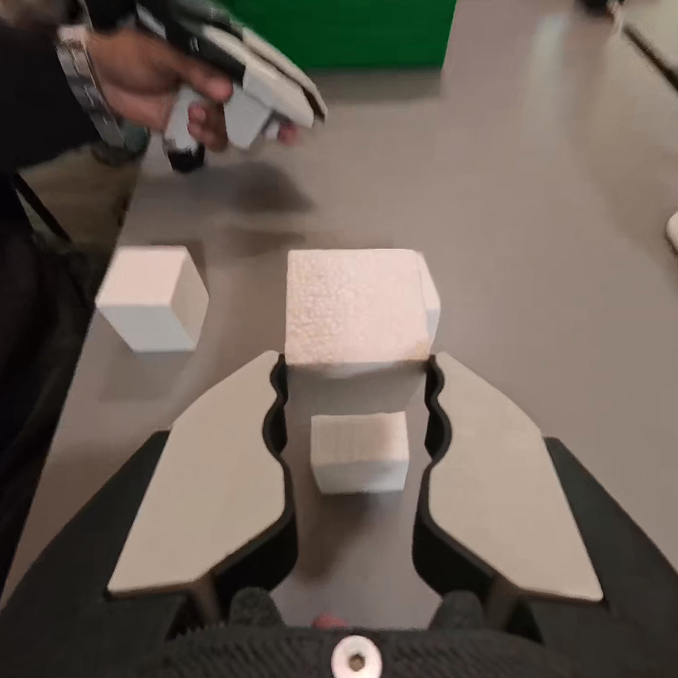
Would you say the white foam cube @ (x=354, y=309) is behind the grey table @ (x=531, y=208), depth-wise, from the camera's view? Return JSON.

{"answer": false}

Can you tell how much farther the camera is from pixel (x=530, y=280) than from pixel (x=329, y=322)? (Unit: millimeters) Return JSON.

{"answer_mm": 181}

Depth of pixel (x=525, y=556) from the viewer? (Unit: millimeters) Return JSON.

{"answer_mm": 63}

How do pixel (x=329, y=412) and pixel (x=515, y=350) compare, which is closer to the camera? Return JSON.

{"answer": "pixel (x=329, y=412)"}

